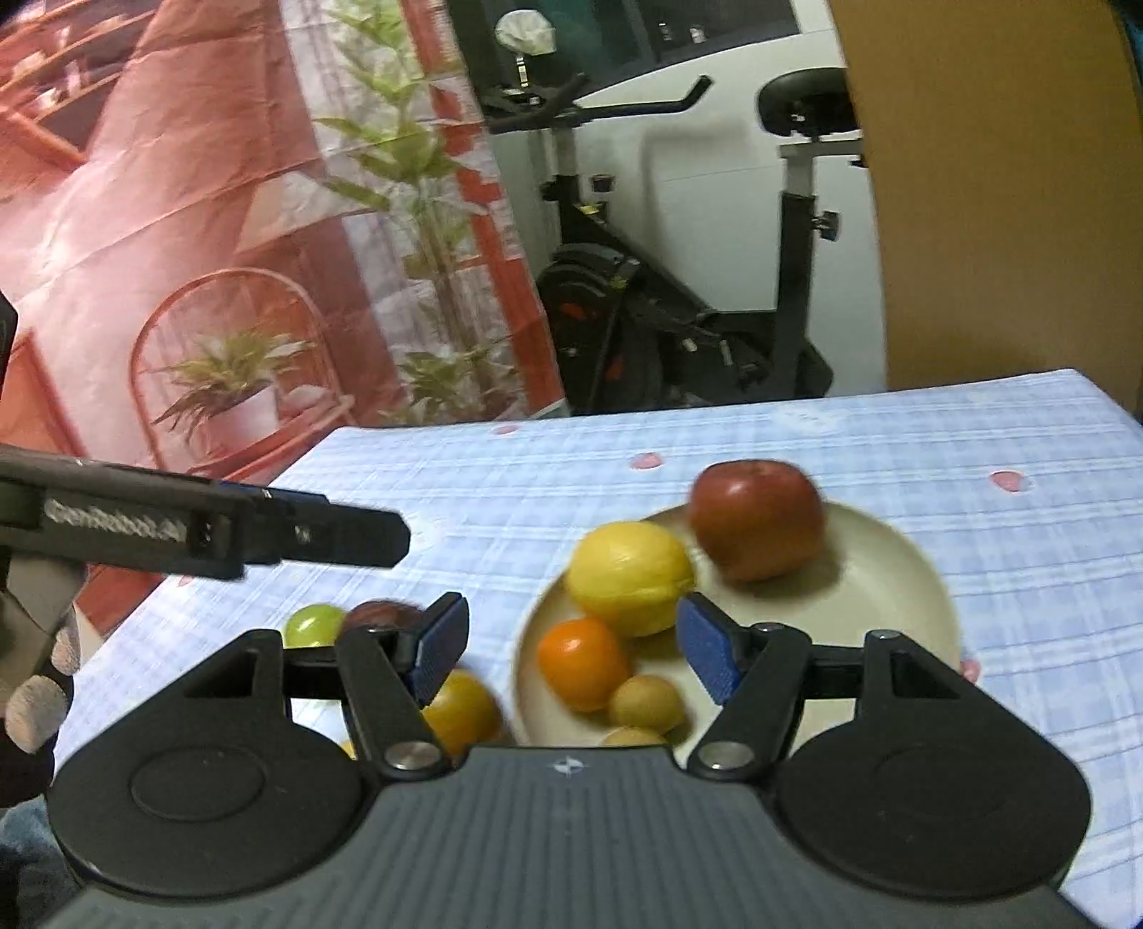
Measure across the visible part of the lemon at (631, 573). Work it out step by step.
Physical size ≈ 5.1 cm
Edge pixels: (603, 622), (660, 526)
Size in the image = √((660 − 603)² + (622 − 526)²) = 112 px
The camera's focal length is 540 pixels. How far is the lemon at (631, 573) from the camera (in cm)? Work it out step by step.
Distance from the camera = focal length × physical size ÷ size in the image = 540 × 5.1 ÷ 112 = 24.6 cm
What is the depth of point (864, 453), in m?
0.337
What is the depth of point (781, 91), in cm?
59.2
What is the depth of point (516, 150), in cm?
144.0
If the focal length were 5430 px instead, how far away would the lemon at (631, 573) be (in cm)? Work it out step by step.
Distance from the camera = focal length × physical size ÷ size in the image = 5430 × 5.1 ÷ 112 = 247.3 cm
